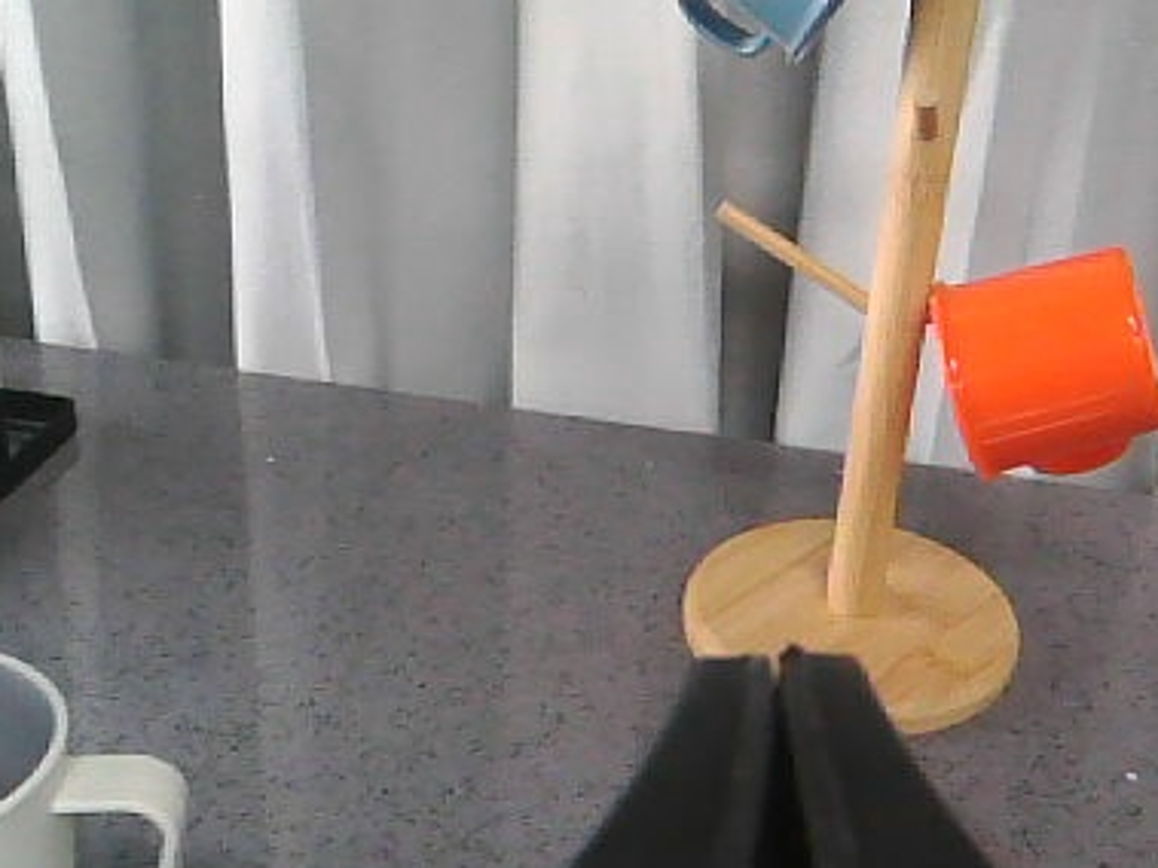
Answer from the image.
1. After rotating the picture a whole turn, is the wooden mug tree on the left or right of the orange mug?
left
2. Suppose the wooden mug tree moved straight down the image without any sideways drift. Would it end up in the right half of the frame?
yes
3. Sorting the wooden mug tree and the orange mug by pixel row counted from the top, largest first, which ends up first in the list: the orange mug or the wooden mug tree?
the wooden mug tree
4. Is the orange mug more or less of a hazard to an arm working on the left side of the view than to one on the right?
less
5. With a gradient filter shading the lower part of the frame, which of the orange mug or the wooden mug tree receives heavier shading?
the wooden mug tree
